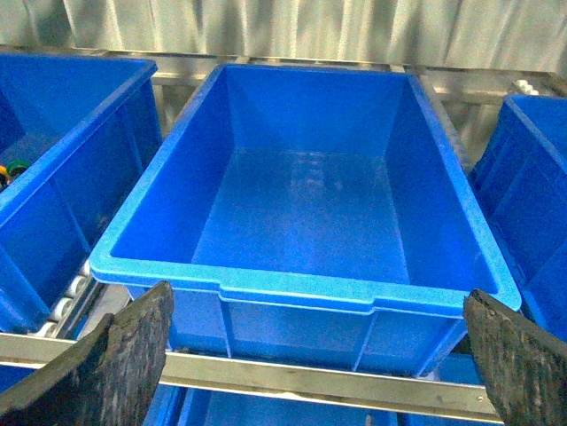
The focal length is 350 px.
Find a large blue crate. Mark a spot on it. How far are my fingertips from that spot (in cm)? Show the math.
Where the fingertips would meet: at (314, 292), depth ≈ 10.2 cm
Large blue crate: at (304, 209), depth ≈ 60.6 cm
Ahead = object depth − fingertip depth = 60.6 − 10.2 = 50.4 cm
Right of the fingertips ≈ 2.7 cm
Down from the fingertips ≈ -3.7 cm
Straight-line distance = √(ahead² + right² + down²) = √(50.4² + 2.7² + (-3.7)²) = 50.6 cm
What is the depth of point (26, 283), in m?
0.37
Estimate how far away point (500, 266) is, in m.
0.28
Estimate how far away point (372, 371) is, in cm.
38.2
